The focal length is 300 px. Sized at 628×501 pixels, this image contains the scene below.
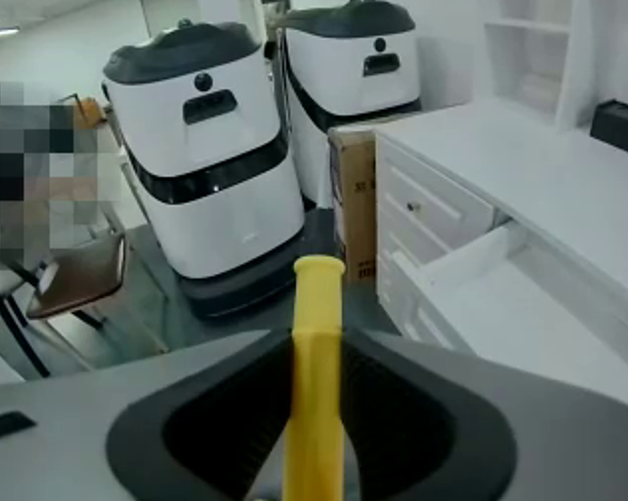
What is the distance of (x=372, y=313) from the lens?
116.2 centimetres

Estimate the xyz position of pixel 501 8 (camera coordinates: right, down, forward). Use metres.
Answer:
(0.514, -0.629, 0.556)

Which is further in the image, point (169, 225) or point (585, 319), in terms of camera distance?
point (169, 225)

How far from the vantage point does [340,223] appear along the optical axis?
109.8 centimetres

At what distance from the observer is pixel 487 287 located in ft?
1.489

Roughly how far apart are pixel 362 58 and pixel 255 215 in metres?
0.673

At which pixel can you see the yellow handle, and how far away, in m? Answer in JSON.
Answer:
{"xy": [318, 382], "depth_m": 0.107}

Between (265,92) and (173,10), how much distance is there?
4.742m

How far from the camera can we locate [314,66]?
3.112ft

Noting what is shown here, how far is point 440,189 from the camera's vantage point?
0.549 meters

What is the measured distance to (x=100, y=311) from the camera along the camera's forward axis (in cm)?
131.4

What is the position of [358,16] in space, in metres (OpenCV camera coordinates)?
(0.151, -0.782, 0.811)

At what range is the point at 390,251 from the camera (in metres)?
0.875

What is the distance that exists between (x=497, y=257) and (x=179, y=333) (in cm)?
117.7

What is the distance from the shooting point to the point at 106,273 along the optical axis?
3.016 feet

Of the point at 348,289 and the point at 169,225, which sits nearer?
the point at 169,225

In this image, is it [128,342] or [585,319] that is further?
[128,342]

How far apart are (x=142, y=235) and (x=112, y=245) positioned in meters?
0.839
